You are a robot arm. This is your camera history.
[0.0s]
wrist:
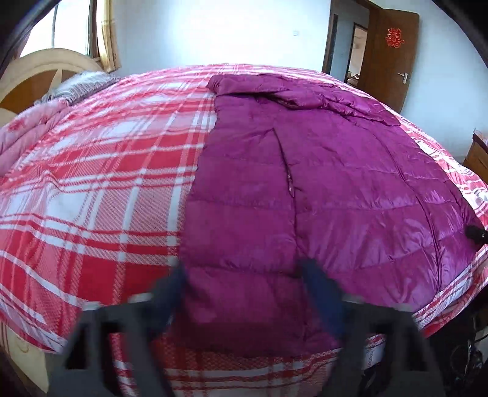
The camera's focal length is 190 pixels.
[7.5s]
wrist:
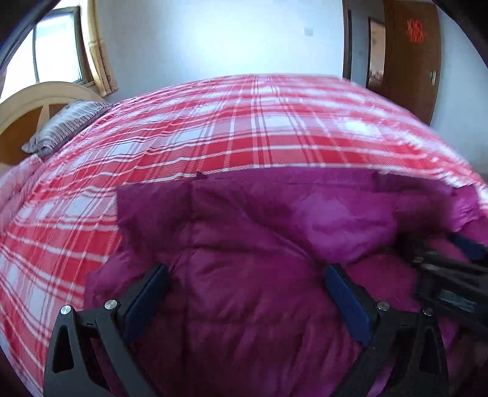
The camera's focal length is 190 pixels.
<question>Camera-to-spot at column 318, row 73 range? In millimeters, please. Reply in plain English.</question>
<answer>1519 millimetres or so.</answer>
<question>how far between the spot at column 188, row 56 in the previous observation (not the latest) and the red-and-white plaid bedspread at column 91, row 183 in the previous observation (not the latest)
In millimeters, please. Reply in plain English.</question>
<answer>2302 millimetres or so.</answer>
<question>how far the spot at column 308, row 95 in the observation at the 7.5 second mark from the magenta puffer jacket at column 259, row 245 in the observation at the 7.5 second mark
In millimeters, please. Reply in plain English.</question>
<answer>roughly 528 millimetres</answer>
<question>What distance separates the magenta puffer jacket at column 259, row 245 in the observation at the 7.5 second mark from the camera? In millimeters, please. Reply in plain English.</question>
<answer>I'd estimate 119 millimetres.</answer>
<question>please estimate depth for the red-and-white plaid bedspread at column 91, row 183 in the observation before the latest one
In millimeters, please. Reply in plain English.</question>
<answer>It's 146 millimetres away.</answer>
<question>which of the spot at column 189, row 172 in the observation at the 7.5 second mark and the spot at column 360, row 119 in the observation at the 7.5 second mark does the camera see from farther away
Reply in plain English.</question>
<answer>That's the spot at column 360, row 119 in the observation at the 7.5 second mark.</answer>
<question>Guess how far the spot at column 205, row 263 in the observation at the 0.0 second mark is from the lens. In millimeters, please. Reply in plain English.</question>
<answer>Roughly 101 millimetres.</answer>
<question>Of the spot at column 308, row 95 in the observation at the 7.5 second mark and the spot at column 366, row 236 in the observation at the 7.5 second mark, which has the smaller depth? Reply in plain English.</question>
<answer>The closer one is the spot at column 366, row 236 in the observation at the 7.5 second mark.</answer>
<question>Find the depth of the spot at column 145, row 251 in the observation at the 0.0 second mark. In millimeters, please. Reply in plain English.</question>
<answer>Maybe 111 millimetres.</answer>
